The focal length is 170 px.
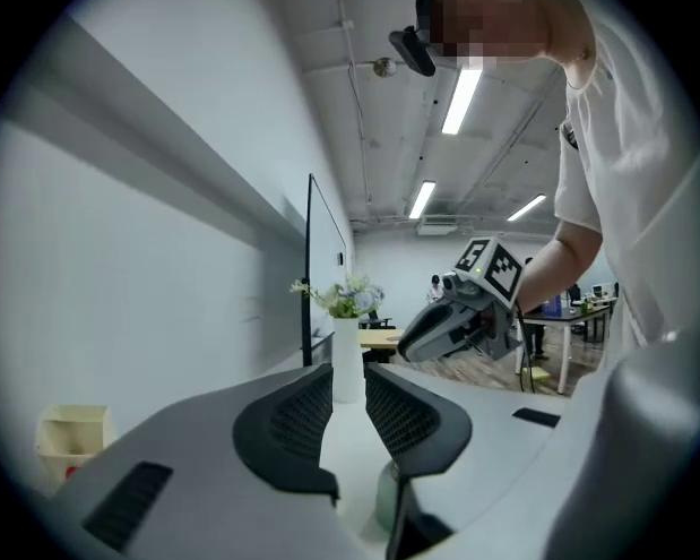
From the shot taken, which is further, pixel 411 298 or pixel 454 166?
pixel 411 298

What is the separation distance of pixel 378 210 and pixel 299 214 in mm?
3487

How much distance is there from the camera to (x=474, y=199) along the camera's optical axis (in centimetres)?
327.3

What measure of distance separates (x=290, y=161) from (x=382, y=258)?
4.059 metres

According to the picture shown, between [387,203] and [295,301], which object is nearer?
[295,301]

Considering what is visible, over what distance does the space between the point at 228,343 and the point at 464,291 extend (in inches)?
32.34

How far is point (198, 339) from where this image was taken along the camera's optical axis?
0.468 m

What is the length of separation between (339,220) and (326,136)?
1.280 m

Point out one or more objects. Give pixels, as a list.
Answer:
- bottle (386,496)

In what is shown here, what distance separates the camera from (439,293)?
3970mm

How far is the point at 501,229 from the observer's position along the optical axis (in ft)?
12.613

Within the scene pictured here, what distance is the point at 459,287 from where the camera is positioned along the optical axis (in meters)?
0.212

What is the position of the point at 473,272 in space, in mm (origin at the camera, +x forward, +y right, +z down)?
(180, 148, -9)

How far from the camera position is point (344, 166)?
2519 mm

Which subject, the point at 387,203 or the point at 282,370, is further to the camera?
the point at 387,203

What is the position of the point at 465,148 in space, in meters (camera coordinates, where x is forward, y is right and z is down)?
(2.097, 1.915, -2.170)

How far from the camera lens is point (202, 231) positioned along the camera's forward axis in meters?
0.510

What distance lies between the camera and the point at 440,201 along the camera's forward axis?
143.40 inches
